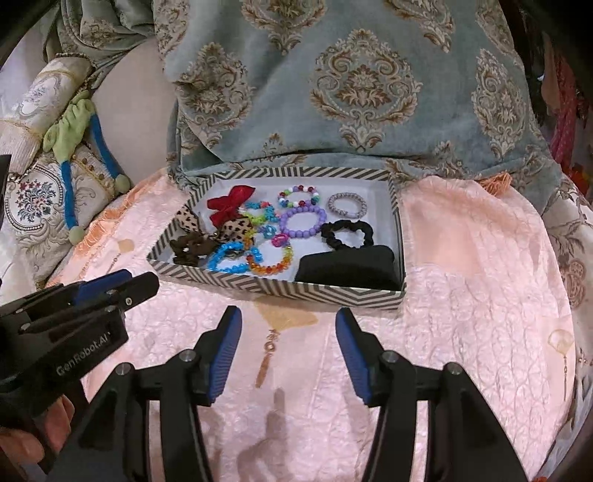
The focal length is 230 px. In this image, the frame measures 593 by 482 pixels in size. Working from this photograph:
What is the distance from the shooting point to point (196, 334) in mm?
224

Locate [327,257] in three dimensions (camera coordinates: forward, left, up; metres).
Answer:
(0.232, -0.042, -0.005)

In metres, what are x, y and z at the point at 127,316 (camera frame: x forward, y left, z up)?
(0.246, 0.217, -0.087)

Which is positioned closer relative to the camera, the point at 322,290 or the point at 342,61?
the point at 322,290

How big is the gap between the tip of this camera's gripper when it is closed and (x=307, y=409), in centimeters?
9.8

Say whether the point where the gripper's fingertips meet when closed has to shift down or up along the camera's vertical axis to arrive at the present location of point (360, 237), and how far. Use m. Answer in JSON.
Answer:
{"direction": "up", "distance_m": 0.057}

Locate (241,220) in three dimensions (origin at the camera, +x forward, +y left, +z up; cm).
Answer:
(29.0, 5.9, 4.3)

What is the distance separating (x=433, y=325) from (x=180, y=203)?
0.495m

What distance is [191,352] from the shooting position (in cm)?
7.6

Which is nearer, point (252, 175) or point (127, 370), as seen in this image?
point (127, 370)

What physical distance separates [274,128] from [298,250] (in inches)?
10.62

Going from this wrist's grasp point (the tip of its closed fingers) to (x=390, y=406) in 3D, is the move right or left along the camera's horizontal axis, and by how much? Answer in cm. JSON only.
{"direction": "right", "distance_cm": 3.0}

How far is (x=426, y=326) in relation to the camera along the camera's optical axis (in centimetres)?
18.4

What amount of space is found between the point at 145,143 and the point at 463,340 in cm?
86.6

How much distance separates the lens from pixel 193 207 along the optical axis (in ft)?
1.208

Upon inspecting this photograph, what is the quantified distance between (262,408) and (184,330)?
0.126 m

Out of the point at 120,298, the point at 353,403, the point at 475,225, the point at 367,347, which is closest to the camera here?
the point at 367,347

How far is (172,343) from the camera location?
0.718 feet

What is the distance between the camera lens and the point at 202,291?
0.866ft

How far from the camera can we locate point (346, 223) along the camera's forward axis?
0.288 meters

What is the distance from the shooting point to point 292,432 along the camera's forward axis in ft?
0.466

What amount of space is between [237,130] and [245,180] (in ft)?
0.421

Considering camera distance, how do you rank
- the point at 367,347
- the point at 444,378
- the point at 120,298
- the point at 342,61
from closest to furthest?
the point at 444,378, the point at 367,347, the point at 120,298, the point at 342,61

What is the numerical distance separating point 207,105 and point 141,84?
32.2 cm

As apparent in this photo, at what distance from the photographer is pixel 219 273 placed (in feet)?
0.775

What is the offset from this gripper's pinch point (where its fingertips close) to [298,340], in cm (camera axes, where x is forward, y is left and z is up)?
(7.6, -1.0, -4.7)

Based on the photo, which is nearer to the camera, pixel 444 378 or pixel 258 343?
pixel 444 378
